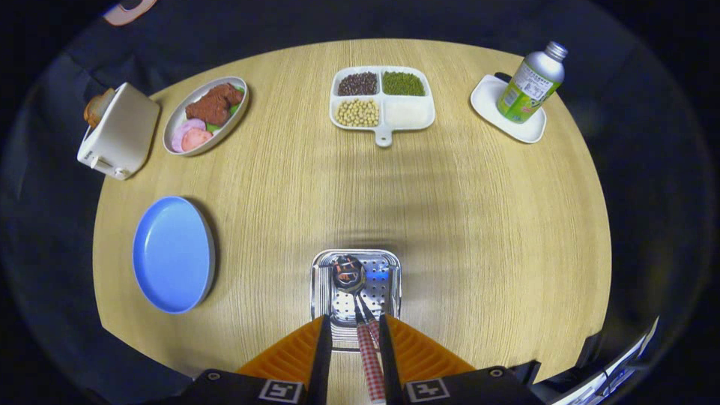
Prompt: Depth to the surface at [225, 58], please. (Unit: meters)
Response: 0.519 m

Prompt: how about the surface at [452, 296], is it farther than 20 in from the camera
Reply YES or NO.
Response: NO

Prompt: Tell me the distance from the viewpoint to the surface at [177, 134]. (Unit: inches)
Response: 14.2 in

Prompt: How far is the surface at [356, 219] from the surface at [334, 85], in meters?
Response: 0.244 m

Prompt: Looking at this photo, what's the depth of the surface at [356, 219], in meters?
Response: 0.298 m

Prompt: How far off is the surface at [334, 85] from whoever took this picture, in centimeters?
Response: 34.8 cm

